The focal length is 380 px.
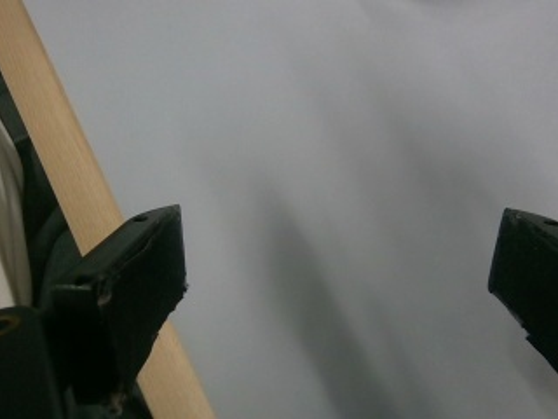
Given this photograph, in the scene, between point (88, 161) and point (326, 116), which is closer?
point (326, 116)

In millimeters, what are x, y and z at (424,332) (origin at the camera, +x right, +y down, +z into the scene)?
(61, 52, 156)

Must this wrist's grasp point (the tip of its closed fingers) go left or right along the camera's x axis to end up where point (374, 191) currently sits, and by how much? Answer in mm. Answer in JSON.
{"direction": "right", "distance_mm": 27}

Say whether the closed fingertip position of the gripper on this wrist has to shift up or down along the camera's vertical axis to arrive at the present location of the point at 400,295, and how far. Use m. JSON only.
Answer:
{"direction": "down", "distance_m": 0.030}

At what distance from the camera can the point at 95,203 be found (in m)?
0.192

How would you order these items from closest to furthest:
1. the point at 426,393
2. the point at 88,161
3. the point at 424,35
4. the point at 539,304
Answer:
1. the point at 539,304
2. the point at 426,393
3. the point at 424,35
4. the point at 88,161

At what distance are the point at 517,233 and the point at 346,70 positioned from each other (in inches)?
4.80

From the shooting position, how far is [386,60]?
175 mm

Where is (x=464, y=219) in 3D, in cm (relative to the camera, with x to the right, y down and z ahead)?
(8.1, 0.4, 16.2)

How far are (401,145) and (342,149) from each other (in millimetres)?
27

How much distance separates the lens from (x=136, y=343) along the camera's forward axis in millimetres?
69

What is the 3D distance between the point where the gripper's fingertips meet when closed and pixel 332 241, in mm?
55

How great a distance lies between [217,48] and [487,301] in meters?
0.168

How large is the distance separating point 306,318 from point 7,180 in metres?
0.191

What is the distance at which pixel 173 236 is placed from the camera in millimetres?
83

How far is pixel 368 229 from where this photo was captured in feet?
0.540

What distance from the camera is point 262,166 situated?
6.81 inches

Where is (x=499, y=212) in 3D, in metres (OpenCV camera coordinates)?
(0.097, 0.001, 0.161)

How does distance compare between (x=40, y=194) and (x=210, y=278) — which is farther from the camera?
(x=40, y=194)

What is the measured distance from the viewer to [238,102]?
0.586 feet

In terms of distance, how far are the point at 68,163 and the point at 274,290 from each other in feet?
0.416

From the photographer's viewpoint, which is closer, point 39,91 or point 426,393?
point 426,393

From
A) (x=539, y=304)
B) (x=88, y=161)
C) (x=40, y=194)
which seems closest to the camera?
(x=539, y=304)

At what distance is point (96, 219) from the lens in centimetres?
19.1

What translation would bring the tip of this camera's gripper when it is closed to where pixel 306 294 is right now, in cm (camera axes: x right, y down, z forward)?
(-0.3, 3.0, 5.1)

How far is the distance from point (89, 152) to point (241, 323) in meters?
0.118

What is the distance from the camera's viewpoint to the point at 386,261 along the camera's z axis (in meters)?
0.162
